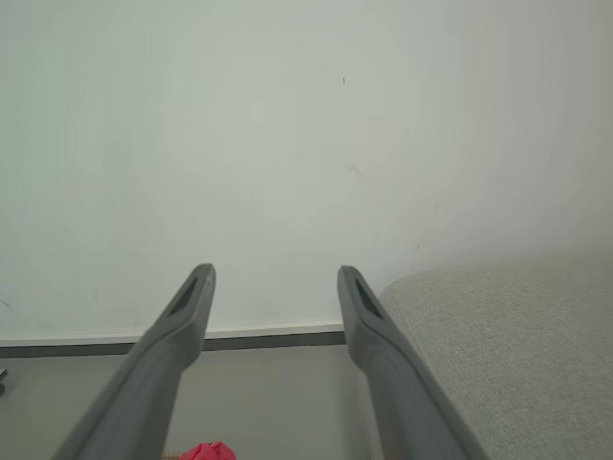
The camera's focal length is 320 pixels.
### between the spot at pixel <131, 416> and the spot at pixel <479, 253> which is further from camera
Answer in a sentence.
Of the spot at pixel <131, 416> and the spot at pixel <479, 253>, the one farther from the camera is the spot at pixel <479, 253>.

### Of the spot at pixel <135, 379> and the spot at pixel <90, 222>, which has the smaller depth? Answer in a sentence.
Looking at the spot at pixel <135, 379> and the spot at pixel <90, 222>, what sits nearer the lens is the spot at pixel <135, 379>.

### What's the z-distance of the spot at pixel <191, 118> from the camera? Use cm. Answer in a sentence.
The spot at pixel <191, 118> lies at roughly 58.0 centimetres from the camera.

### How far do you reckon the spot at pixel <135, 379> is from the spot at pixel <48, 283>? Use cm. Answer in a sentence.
The estimated distance from the spot at pixel <48, 283> to the spot at pixel <135, 379> is 87.9 centimetres.

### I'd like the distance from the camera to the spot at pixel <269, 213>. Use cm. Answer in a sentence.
The depth of the spot at pixel <269, 213> is 65.4 centimetres.

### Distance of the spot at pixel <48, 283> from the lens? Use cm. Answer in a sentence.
Measured from the camera, the spot at pixel <48, 283> is 69.8 centimetres away.

